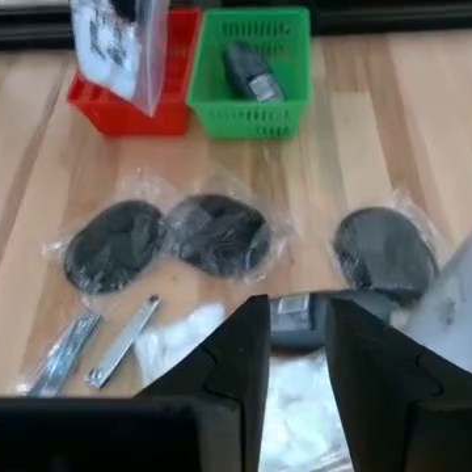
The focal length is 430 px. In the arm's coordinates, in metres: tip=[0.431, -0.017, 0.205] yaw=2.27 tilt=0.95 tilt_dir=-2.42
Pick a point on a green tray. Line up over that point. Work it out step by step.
Green tray: at (247, 121)
Going straight down, the gripper lands at: (285, 435)
Gap right in the picture ~ -0.028 m
Gap up in the picture ~ 0.274 m
Picture right, in the arm's axes = (cos(yaw), sin(yaw)) = (cos(2.27), sin(2.27)) = (-0.644, 0.765)
Picture up, in the arm's axes = (-sin(yaw), cos(yaw)) = (-0.765, -0.644)
Move = gap right * picture right + gap up * picture up = -0.028 * (-0.644, 0.765) + 0.274 * (-0.765, -0.644) = (-0.192, -0.198) m
Target = tip + move = (0.431, -0.017) + (-0.192, -0.198) = (0.239, -0.215) m
Distance to move = sqrt((-0.192)**2 + (-0.198)**2) = 0.276 m
Already lined up (within 0.02 m)? 0.276 >= 0.02, so no
